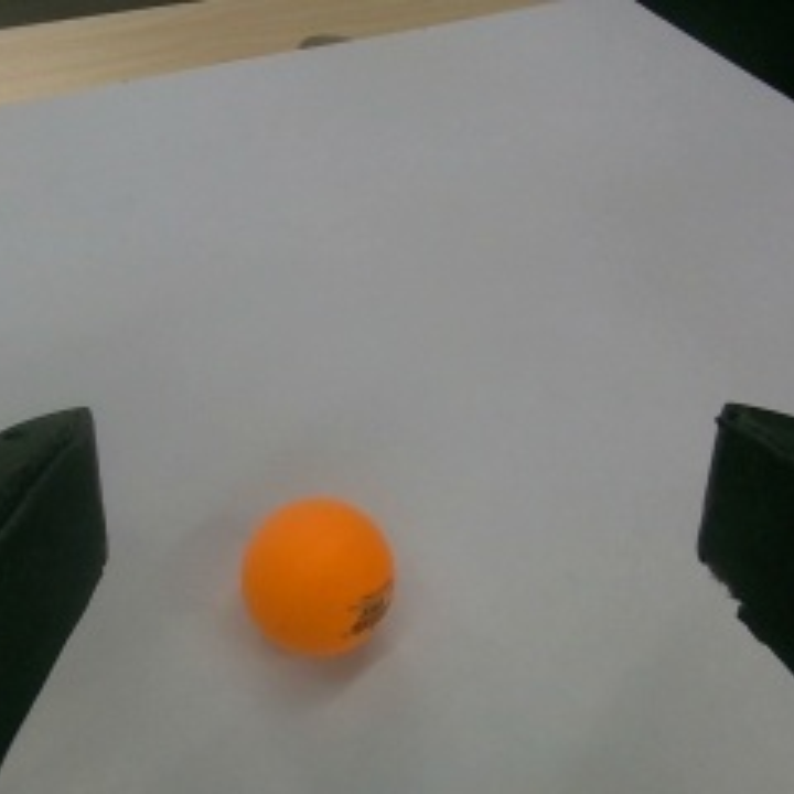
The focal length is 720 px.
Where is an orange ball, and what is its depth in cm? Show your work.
Position in the image: (319, 557)
Opposite edges: (317, 497), (317, 653)
Size in pixels = 653 - 497 = 156 px
Actual size: about 3.8 cm
Distance from the camera = focal length * actual size / size in pixels = 720 * 3.8 / 156 = 17.5 cm
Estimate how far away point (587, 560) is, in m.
0.230
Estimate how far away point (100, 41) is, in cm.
40.4
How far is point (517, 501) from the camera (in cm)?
23.9
